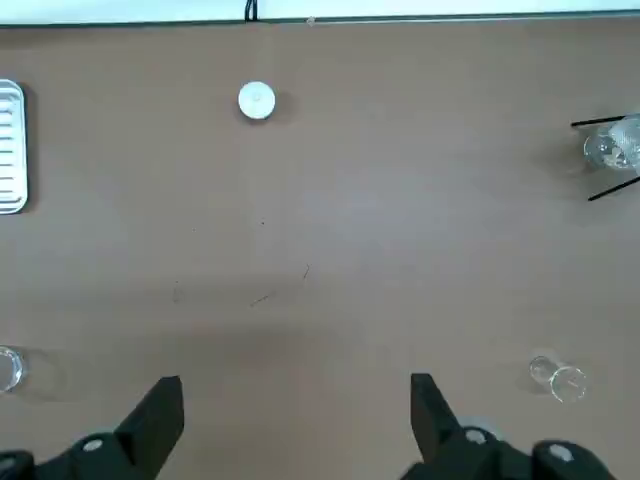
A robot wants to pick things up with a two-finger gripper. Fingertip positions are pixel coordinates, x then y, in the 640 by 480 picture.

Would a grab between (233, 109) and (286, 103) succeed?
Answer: Yes

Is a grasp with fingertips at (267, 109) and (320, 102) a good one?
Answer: No

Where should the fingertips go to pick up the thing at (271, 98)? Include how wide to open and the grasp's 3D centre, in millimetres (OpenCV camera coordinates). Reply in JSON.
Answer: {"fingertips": [[237, 116], [281, 97]], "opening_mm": 71, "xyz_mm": [-91, -198, 569]}

